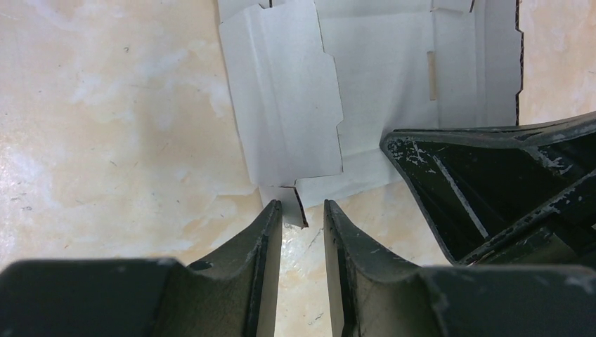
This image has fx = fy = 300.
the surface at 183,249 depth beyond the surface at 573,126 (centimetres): 5
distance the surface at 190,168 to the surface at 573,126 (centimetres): 15
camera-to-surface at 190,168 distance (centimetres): 15
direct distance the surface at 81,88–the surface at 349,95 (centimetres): 13
